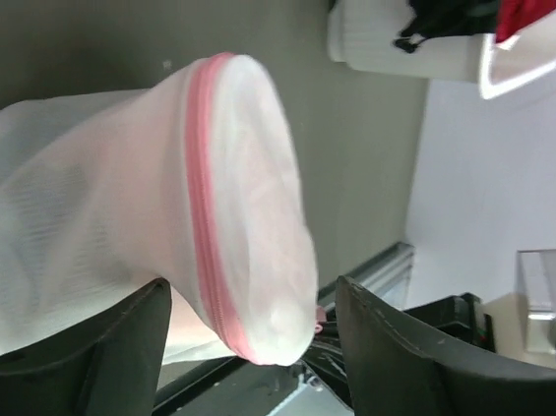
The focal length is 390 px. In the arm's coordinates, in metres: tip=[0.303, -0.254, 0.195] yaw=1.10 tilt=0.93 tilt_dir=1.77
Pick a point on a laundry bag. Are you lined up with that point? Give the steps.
Laundry bag: at (26, 207)
Going straight down, the gripper lands at: (67, 204)
Offset right in the picture ≈ -0.047 m
Offset up in the picture ≈ 0.023 m
Picture right, in the arm's axes = (cos(yaw), sin(yaw)) = (cos(1.10), sin(1.10)) = (0.454, 0.891)
Picture up, in the arm's axes = (-sin(yaw), cos(yaw)) = (-0.891, 0.454)
Move = offset right * picture right + offset up * picture up = -0.047 * (0.454, 0.891) + 0.023 * (-0.891, 0.454) = (-0.042, -0.031) m
New position = tip + move = (0.303, -0.254) + (-0.042, -0.031) = (0.261, -0.285) m
Distance to move = sqrt((-0.042)^2 + (-0.031)^2) = 0.052 m
Lined up (within 0.02 m)? 0.052 >= 0.02, so no
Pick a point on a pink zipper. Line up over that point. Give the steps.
Pink zipper: at (212, 284)
Going straight down, the gripper lands at: (67, 204)
Offset right in the picture ≈ -0.021 m (as if seen from straight overhead; perspective puts the point's pixel right of the landing spot)
Offset up in the picture ≈ 0.010 m (as if seen from straight overhead; perspective puts the point's pixel below the landing spot)
Picture right, in the arm's axes = (cos(yaw), sin(yaw)) = (cos(1.10), sin(1.10)) = (0.454, 0.891)
Picture up, in the arm's axes = (-sin(yaw), cos(yaw)) = (-0.891, 0.454)
Move = offset right * picture right + offset up * picture up = -0.021 * (0.454, 0.891) + 0.010 * (-0.891, 0.454) = (-0.018, -0.014) m
New position = tip + move = (0.303, -0.254) + (-0.018, -0.014) = (0.285, -0.268) m
Distance to move = sqrt((-0.018)^2 + (-0.014)^2) = 0.023 m
Lined up already (within 0.02 m)? 0.023 >= 0.02, so no
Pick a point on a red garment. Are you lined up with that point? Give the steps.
Red garment: at (514, 20)
Going straight down, the gripper lands at: (67, 204)
Offset right in the picture ≈ 0.376 m
Offset up in the picture ≈ 0.137 m
Picture right, in the arm's axes = (cos(yaw), sin(yaw)) = (cos(1.10), sin(1.10)) = (0.454, 0.891)
Picture up, in the arm's axes = (-sin(yaw), cos(yaw)) = (-0.891, 0.454)
Move = offset right * picture right + offset up * picture up = 0.376 * (0.454, 0.891) + 0.137 * (-0.891, 0.454) = (0.049, 0.397) m
New position = tip + move = (0.303, -0.254) + (0.049, 0.397) = (0.352, 0.143) m
Distance to move = sqrt(0.049^2 + 0.397^2) = 0.400 m
Lined up (within 0.02 m)? 0.400 >= 0.02, so no
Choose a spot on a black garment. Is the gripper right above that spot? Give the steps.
Black garment: at (439, 19)
Going straight down, the gripper lands at: (67, 204)
Offset right in the picture ≈ 0.240 m
Offset up in the picture ≈ 0.124 m
Picture right, in the arm's axes = (cos(yaw), sin(yaw)) = (cos(1.10), sin(1.10)) = (0.454, 0.891)
Picture up, in the arm's axes = (-sin(yaw), cos(yaw)) = (-0.891, 0.454)
Move = offset right * picture right + offset up * picture up = 0.240 * (0.454, 0.891) + 0.124 * (-0.891, 0.454) = (-0.002, 0.270) m
New position = tip + move = (0.303, -0.254) + (-0.002, 0.270) = (0.301, 0.016) m
Distance to move = sqrt((-0.002)^2 + 0.270^2) = 0.270 m
Lined up (within 0.02 m)? 0.270 >= 0.02, so no
